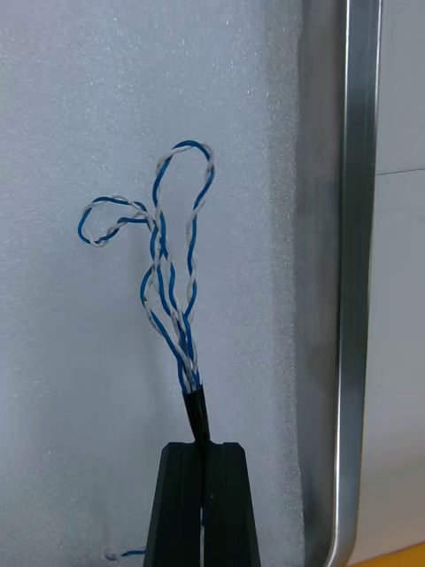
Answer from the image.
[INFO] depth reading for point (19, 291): 12 cm
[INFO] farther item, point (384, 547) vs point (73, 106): point (384, 547)
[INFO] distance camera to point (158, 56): 11 cm
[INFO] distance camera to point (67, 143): 11 cm
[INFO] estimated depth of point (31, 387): 13 cm
